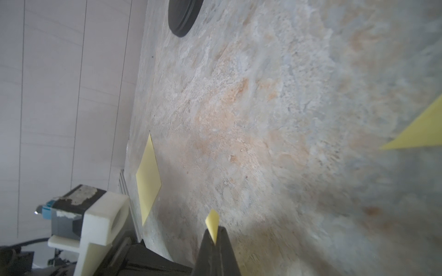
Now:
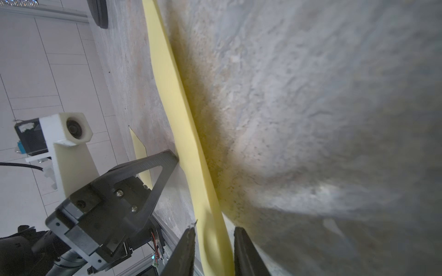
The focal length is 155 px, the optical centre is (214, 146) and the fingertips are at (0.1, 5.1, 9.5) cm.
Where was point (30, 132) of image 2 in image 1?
[67, 219]
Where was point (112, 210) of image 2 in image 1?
out of view
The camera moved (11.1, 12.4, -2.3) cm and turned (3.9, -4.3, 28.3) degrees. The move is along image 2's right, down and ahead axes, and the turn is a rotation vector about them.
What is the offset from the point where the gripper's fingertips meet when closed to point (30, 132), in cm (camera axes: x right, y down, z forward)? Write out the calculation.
In image 1: (67, 219)
Lens distortion: small
Corrected for the turn = (67, 219) rotated by (-3.9, 4.3, -28.3) degrees = (134, 286)
Parallax in y = 286 - 132 = 154 px
Pixels from centre = 286 - 146 = 140 px
Depth = (focal length × move down - pixels from centre × move ahead) / parallax = (155 × 12.4 - 140 × (-2.3)) / 154 = (1922 - (-322)) / 154 = 2244 / 154 = 14.6 cm
Right of the camera = (x - centre x) × depth / focal length = (30 - 214) × 14.6 / 155 = -17.3 cm
Down from the camera = (y - centre y) × depth / focal length = (132 - 146) × 14.6 / 155 = -1.3 cm
Offset = (right, down, depth) - fingertips = (-17.3, -1.3, 14.6) - (0.1, 5.1, 9.5) = (-17.4, -6.4, 5.1) cm
Between the fingers? no
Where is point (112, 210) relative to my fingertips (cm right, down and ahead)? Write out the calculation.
In image 1: out of view, so can't triangulate
Estimated depth ≈ 16.7 cm
Right of the camera ≈ -10.9 cm
Down from the camera ≈ 6.4 cm
Offset = (right, down, depth) - fingertips = (-10.9, 6.4, 16.7) - (0.1, 5.1, 9.5) = (-11.0, 1.3, 7.2) cm
Between the fingers? no
